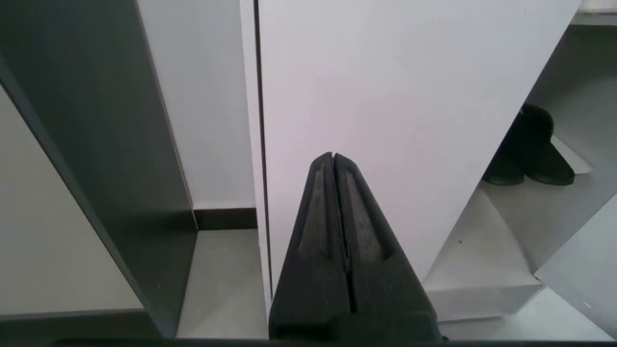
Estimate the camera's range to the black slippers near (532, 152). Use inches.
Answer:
17.3 inches
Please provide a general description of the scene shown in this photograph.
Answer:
The photograph shows the closed black jaws of a gripper extending toward a large, plain white panel. To the right of the panel is a white compartment containing dark footwear, while a dark grey panel stands on the left. A pale floor is visible below.
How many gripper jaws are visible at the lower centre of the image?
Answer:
Two gripper jaws are visible.
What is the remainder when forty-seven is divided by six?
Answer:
The remainder is five.
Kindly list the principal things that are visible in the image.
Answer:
Gripper jaws, white panel, dark grey panel, dark footwear, white compartment, pale floor.
